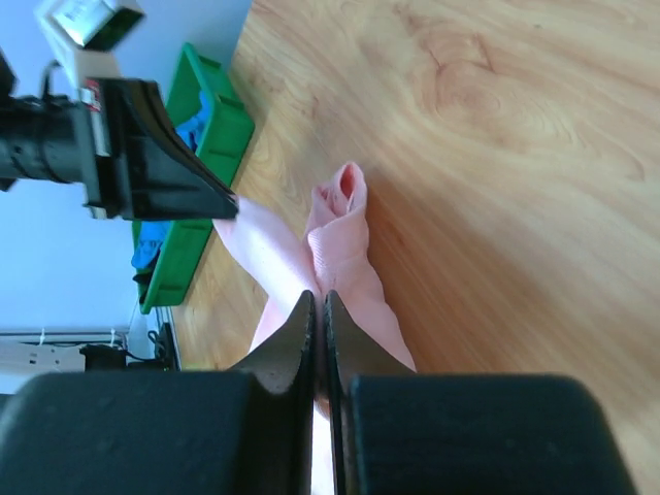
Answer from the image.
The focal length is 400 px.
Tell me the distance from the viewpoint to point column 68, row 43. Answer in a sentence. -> I'd say 25.8 centimeters.
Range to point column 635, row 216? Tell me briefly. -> Close to 17.0 centimeters.
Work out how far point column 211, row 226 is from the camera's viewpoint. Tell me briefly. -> Somewhere near 58.8 centimeters.
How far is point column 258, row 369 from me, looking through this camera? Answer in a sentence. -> It's roughly 7.7 centimeters from the lens.
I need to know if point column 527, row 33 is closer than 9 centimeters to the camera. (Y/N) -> N.
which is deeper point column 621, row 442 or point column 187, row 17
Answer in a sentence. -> It would be point column 187, row 17.
